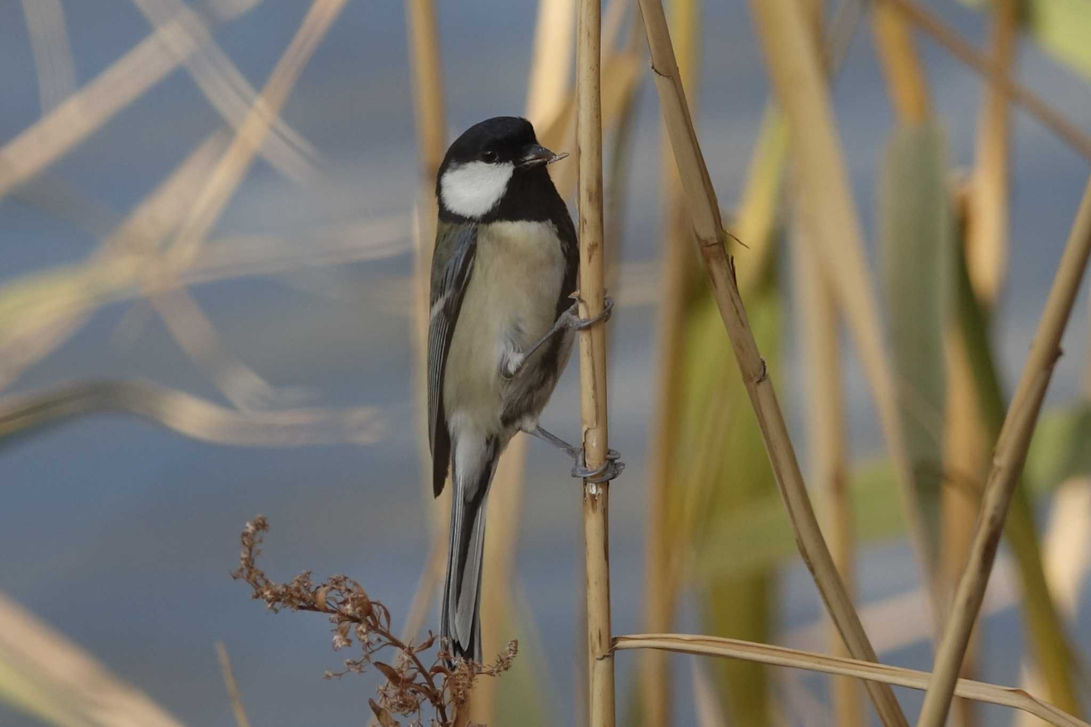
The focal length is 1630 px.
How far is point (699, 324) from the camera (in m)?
0.41
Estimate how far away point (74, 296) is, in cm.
39.2
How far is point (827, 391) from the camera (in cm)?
38.2
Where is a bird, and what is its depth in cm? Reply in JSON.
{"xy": [493, 335], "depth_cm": 41.6}
